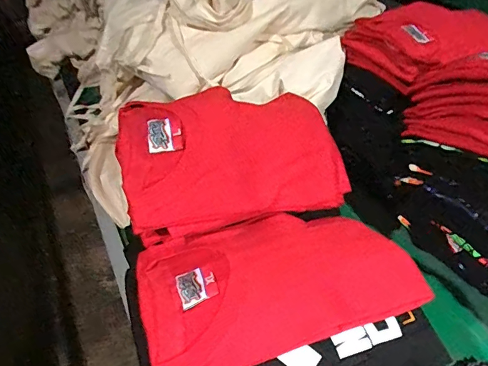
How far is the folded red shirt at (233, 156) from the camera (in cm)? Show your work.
Edges: (123, 185), (335, 144)
Physical size ~ 28.2 cm
Apparent size = sqrt((335 - 123)**2 + (185 - 144)**2) = 216 px
Focal length ~ 430 px
Distance from the camera = focal length * physical size / apparent size = 430 * 28.2 / 216 = 56.1 cm
